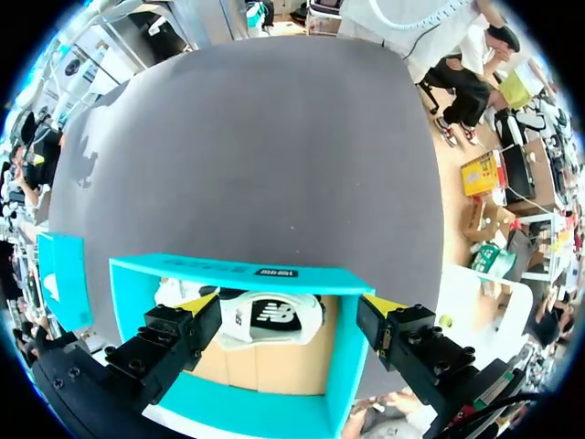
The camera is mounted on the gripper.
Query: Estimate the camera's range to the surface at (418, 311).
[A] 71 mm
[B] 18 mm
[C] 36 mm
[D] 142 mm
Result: A
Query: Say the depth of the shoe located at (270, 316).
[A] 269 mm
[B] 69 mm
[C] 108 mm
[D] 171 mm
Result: A
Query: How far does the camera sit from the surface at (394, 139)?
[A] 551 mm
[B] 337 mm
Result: B
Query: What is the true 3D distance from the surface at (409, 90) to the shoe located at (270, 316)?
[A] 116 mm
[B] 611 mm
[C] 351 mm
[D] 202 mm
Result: B
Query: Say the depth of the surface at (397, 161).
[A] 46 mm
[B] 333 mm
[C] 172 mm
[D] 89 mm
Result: B
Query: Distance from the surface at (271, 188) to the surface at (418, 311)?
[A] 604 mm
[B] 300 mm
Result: B
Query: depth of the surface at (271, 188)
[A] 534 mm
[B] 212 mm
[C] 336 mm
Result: C
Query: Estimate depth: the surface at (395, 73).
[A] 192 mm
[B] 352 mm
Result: B
